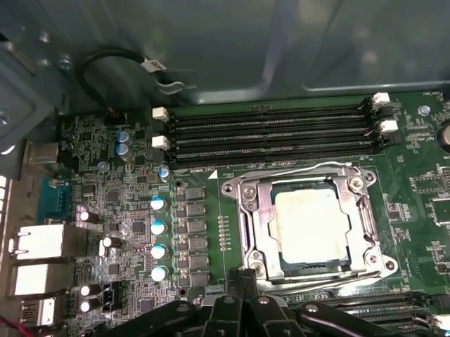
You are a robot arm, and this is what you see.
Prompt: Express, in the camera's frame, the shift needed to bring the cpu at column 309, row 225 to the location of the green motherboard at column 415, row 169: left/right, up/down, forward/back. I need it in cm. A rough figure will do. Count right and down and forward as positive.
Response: +8, -3, +2

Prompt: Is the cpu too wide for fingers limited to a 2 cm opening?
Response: Yes

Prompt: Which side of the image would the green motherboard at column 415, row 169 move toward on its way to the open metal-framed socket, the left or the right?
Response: left

